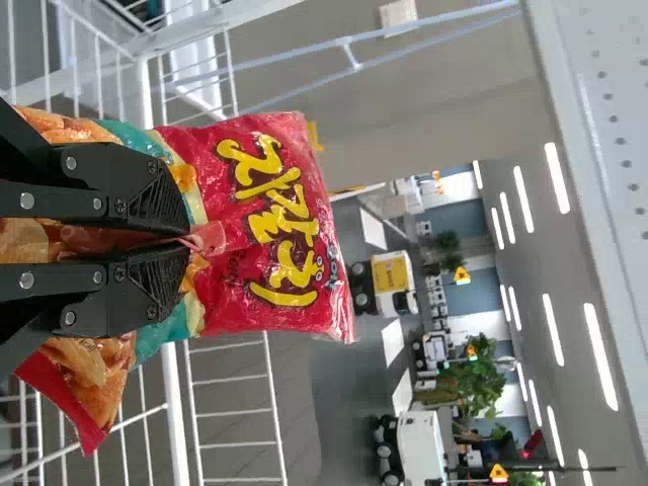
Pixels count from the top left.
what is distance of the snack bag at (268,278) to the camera approximately 23.0 centimeters
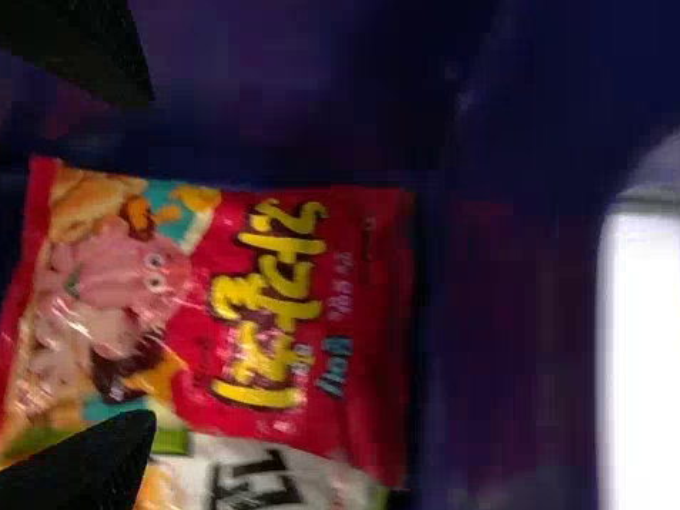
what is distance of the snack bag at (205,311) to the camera approximately 30.1 centimeters
